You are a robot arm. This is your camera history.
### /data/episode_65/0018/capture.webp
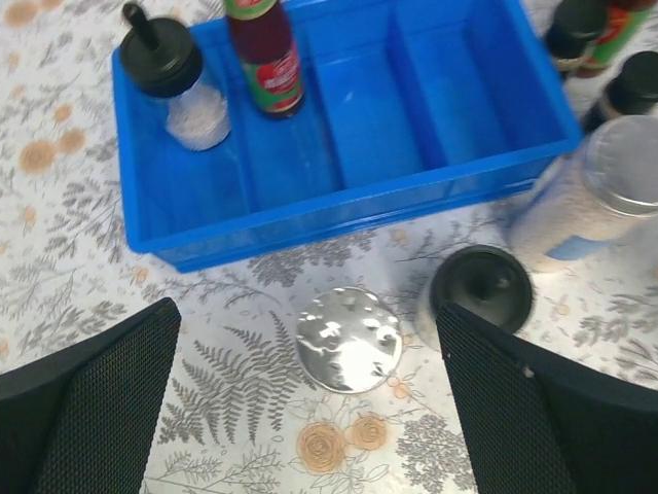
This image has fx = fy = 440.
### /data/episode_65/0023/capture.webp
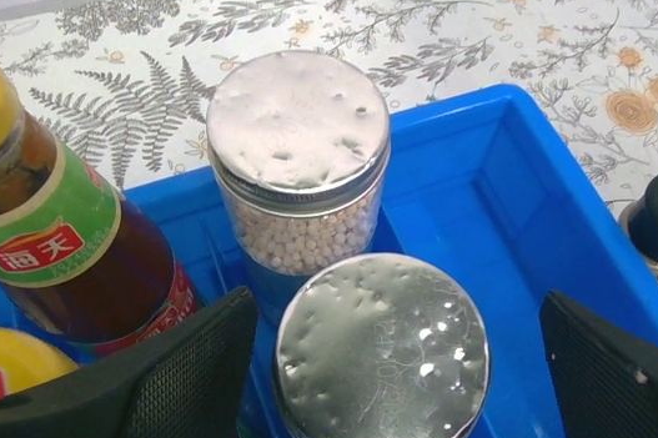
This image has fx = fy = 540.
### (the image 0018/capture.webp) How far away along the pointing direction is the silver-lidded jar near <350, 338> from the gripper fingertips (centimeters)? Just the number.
3.3

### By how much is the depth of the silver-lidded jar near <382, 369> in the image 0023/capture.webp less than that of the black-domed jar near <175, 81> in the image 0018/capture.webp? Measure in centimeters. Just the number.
21.2

